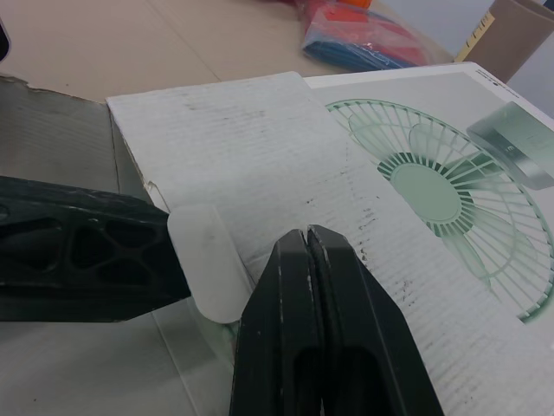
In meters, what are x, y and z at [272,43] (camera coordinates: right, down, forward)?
(-0.004, -0.173, 0.352)

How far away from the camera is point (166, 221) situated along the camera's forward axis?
93 millimetres

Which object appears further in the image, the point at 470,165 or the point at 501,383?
the point at 470,165

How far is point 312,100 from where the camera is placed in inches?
5.96

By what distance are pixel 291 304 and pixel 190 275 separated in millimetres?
32

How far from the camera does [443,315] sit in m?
0.103

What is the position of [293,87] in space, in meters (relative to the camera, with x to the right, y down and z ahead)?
(0.008, -0.054, 0.150)

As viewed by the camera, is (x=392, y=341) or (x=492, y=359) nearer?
(x=392, y=341)

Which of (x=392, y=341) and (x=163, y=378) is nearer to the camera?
(x=392, y=341)

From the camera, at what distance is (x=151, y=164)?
0.109 meters

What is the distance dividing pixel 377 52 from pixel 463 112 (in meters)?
0.192

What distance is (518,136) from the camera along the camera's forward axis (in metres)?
0.183

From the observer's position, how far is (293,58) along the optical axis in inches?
13.59

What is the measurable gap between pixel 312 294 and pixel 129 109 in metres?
0.093

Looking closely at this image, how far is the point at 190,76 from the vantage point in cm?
27.9

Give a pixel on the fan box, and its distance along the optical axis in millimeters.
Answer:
(259, 146), 127 millimeters

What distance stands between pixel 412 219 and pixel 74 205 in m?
0.106

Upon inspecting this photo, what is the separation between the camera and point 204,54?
0.304m
